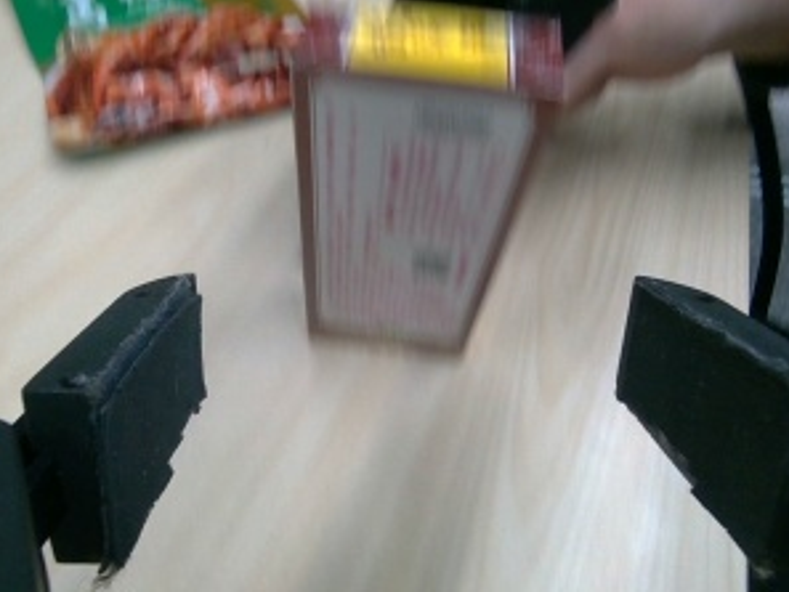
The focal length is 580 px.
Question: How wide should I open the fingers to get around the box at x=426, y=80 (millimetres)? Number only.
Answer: 58

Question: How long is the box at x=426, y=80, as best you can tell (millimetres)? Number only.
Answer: 120

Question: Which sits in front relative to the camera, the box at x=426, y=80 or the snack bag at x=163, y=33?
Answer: box

